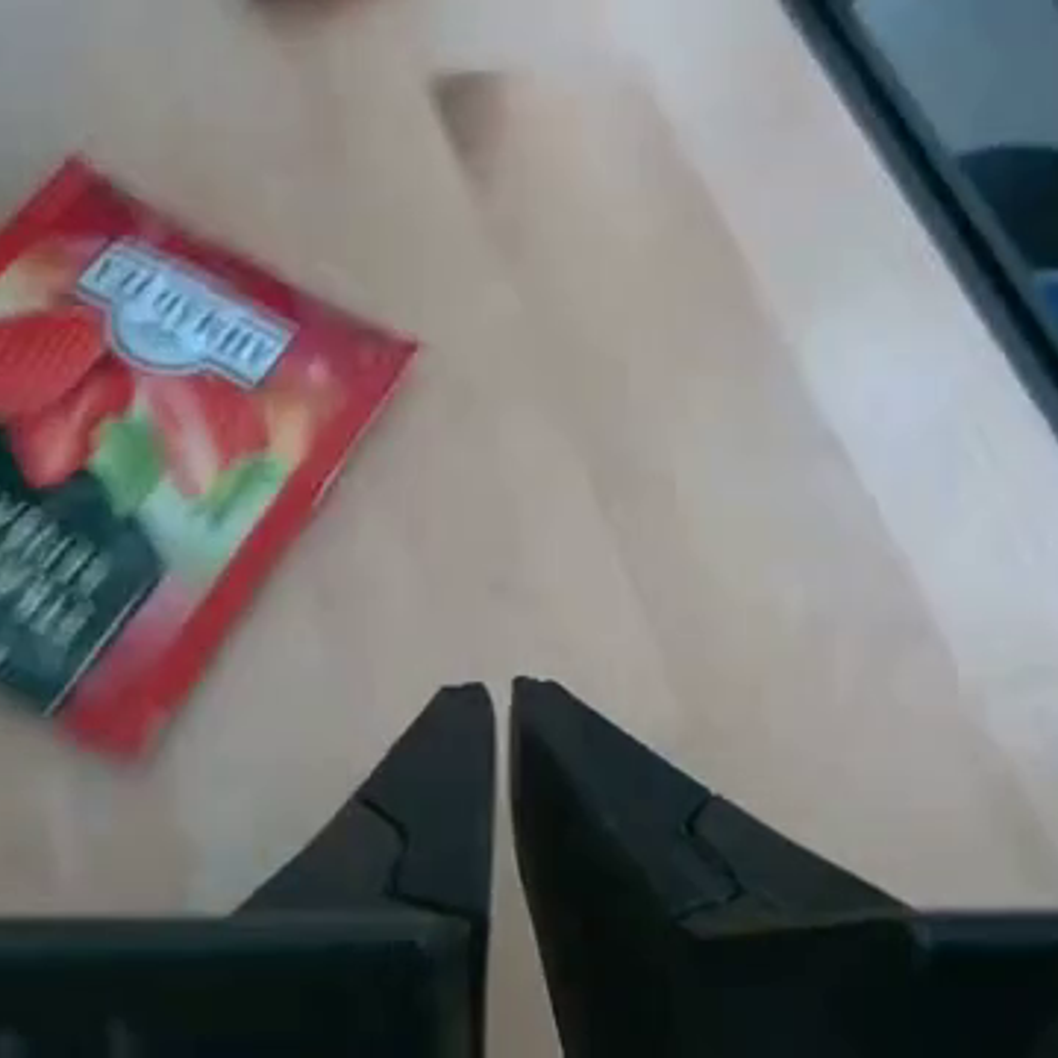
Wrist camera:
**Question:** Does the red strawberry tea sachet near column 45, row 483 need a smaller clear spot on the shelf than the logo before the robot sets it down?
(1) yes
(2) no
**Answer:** 2

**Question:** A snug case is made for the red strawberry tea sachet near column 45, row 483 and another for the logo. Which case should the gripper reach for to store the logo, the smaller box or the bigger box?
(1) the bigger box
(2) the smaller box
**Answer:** 2

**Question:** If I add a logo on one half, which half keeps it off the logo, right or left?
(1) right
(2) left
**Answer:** 1

